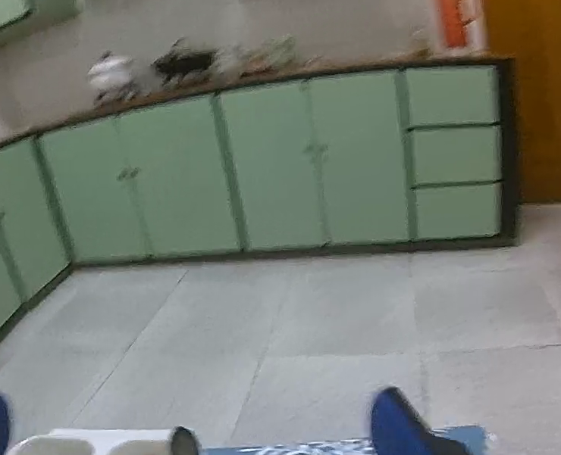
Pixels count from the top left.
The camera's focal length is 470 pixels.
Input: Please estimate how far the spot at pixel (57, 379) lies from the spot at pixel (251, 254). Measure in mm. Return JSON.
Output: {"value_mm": 999}
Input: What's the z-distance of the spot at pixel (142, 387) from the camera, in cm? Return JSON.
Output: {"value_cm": 132.2}
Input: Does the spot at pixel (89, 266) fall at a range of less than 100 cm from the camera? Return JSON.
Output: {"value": false}
